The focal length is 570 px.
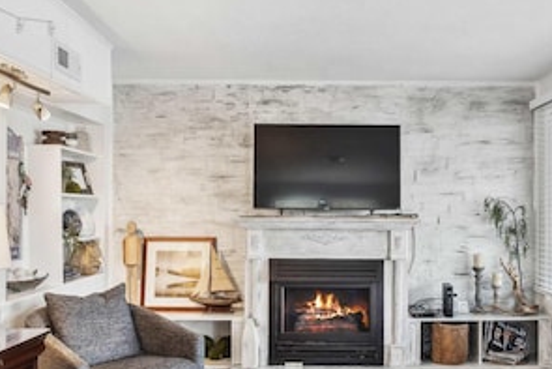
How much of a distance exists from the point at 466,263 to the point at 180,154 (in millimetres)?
2560

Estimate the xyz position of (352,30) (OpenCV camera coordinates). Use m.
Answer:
(0.47, -0.92, 3.40)

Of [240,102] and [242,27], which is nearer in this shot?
[242,27]

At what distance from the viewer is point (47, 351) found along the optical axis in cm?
290

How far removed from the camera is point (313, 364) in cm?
430

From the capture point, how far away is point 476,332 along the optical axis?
4.59 m

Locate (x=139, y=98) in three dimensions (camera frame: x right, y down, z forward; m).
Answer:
(-1.13, -0.72, 4.89)

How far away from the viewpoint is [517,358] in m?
4.28

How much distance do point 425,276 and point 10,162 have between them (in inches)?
125

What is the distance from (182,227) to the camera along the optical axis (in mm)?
4805

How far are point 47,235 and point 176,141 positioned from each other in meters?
1.44

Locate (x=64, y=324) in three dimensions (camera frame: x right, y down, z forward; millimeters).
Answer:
(-1125, 757, 3134)

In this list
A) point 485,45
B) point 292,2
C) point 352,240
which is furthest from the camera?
point 352,240

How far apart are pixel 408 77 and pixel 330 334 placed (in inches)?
84.1

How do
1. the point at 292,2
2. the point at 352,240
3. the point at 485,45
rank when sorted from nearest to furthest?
the point at 292,2
the point at 485,45
the point at 352,240

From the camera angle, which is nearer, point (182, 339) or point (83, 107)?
point (182, 339)

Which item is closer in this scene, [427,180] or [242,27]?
[242,27]

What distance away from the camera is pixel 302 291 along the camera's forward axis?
4465 millimetres

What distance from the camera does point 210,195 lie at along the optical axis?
15.7 feet

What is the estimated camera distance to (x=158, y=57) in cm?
413

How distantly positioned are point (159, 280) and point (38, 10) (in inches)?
96.2

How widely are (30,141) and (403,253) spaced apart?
8.91 feet

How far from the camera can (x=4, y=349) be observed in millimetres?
2484
